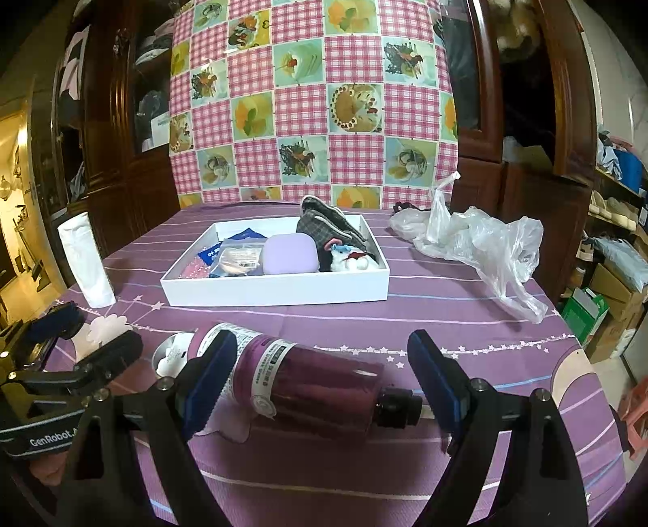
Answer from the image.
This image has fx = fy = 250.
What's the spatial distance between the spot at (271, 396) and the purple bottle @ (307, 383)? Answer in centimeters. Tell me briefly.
Between the spot at (271, 396) and the purple bottle @ (307, 383), the distance is 2.3 centimeters.
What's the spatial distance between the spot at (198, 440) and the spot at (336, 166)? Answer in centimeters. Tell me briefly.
Between the spot at (198, 440) and the spot at (336, 166), the distance is 56.9 centimeters.
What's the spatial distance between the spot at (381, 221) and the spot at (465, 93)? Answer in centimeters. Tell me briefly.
Between the spot at (381, 221) and the spot at (465, 93), the distance is 39.5 centimeters.
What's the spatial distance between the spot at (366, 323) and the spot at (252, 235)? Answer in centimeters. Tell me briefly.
Between the spot at (366, 323) and the spot at (252, 235), the distance is 22.8 centimeters.
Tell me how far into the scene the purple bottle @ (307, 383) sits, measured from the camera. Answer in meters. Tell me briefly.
The purple bottle @ (307, 383) lies at roughly 0.126 meters from the camera.
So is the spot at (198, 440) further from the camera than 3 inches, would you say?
Yes.
